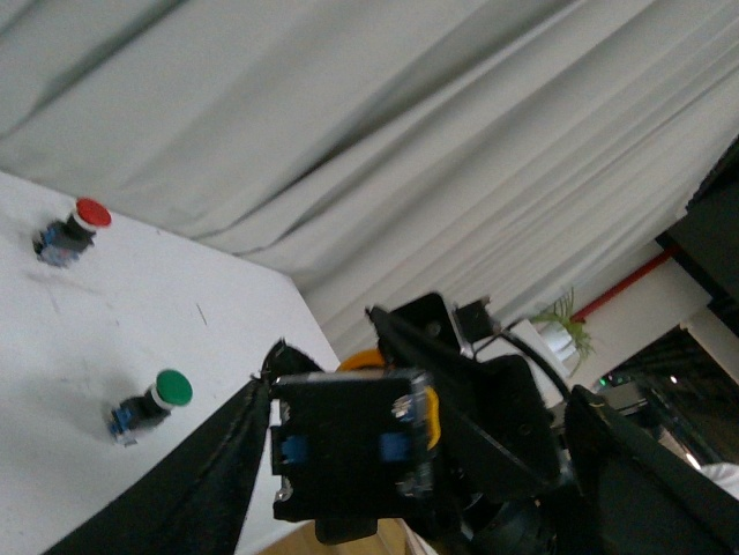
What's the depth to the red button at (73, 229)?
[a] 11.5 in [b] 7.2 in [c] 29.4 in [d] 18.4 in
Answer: [d]
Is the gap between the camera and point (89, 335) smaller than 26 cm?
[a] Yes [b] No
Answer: [b]
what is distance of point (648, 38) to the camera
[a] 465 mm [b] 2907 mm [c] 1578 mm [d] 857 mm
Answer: [d]
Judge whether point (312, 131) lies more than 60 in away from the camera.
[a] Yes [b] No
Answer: [b]
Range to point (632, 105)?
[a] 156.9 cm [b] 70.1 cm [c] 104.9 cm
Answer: [c]
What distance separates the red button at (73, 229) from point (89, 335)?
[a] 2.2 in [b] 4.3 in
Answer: [b]
